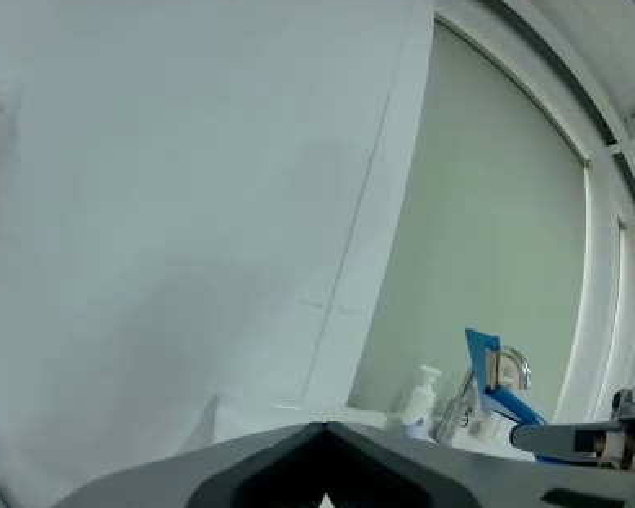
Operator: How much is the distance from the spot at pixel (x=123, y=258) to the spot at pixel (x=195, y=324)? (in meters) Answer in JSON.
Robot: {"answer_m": 0.174}
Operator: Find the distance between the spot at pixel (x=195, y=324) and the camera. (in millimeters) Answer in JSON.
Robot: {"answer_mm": 388}
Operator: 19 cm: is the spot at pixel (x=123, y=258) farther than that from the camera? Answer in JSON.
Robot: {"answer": true}
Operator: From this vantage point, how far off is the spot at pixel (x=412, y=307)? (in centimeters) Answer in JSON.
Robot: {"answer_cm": 65.0}
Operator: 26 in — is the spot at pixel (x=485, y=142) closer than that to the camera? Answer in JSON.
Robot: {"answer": false}
